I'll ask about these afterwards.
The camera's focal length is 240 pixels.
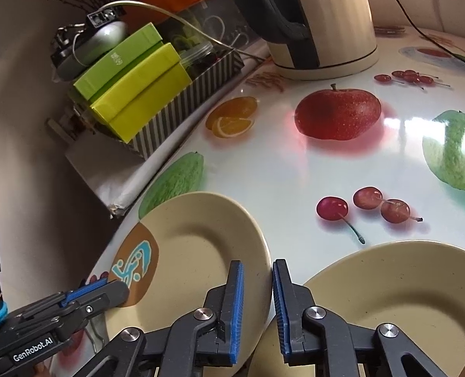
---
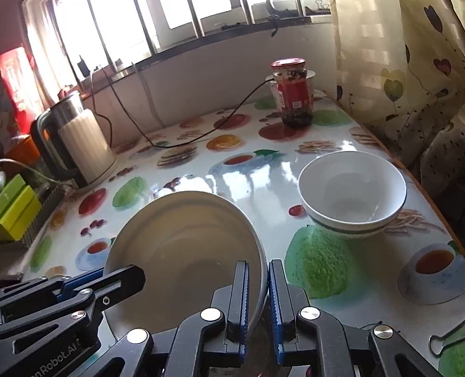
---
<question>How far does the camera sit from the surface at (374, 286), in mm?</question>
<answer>178</answer>
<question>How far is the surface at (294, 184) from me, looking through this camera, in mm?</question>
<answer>324</answer>
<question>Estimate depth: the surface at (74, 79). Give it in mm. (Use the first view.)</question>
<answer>328</answer>
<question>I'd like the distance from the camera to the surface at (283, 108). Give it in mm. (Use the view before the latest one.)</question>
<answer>232</answer>
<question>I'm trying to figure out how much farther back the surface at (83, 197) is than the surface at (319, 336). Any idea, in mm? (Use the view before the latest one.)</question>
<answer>789</answer>
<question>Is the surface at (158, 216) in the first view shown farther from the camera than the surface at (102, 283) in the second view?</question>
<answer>Yes</answer>
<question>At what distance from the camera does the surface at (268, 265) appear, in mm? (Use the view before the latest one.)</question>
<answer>122</answer>
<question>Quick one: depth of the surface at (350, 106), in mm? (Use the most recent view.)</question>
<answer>508</answer>
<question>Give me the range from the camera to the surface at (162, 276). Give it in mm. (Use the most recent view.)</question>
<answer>158</answer>
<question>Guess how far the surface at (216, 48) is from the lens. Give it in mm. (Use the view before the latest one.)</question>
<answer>369</answer>
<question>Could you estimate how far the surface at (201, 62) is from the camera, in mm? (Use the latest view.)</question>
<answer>584</answer>
